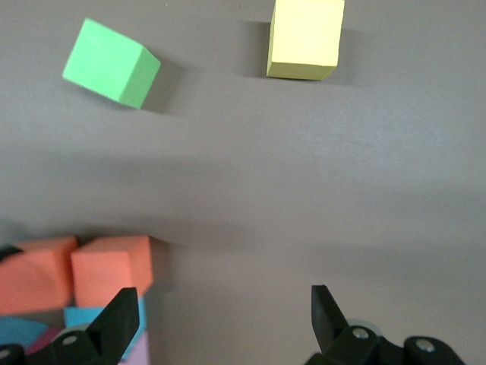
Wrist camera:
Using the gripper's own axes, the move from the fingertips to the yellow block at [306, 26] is 7.0 cm to the right, 19.3 cm up and 13.1 cm forward.
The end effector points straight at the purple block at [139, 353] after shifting 11.5 cm to the left and 16.5 cm down.
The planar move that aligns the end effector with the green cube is 11.8 cm to the left and 15.9 cm up.
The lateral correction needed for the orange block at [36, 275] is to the left.
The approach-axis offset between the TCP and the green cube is 13.5 cm.
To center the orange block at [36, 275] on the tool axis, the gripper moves 20.3 cm to the left and 5.0 cm down.
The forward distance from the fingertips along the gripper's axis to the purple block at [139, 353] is 17.1 cm.
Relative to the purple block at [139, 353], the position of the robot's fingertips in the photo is higher.
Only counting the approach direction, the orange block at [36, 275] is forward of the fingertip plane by 13.2 cm.
